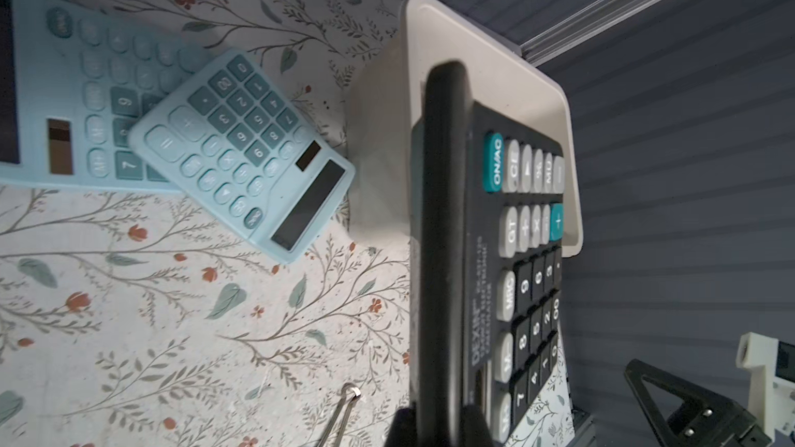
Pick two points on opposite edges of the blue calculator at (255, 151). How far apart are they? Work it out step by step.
True size: about 11.3 cm
Opposite edges: (202, 205), (296, 111)
Size in the image = sqrt((296 - 202)^2 + (205 - 111)^2) = 133 px
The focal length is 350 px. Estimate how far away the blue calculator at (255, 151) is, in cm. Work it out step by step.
Depth = focal length * true size / size in the image = 350 * 11.3 / 133 = 29.7 cm
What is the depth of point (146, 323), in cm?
25.5
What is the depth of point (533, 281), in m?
0.151
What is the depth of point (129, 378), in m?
0.244
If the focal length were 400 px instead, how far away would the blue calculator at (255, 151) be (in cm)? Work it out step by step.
Depth = focal length * true size / size in the image = 400 * 11.3 / 133 = 34.0 cm
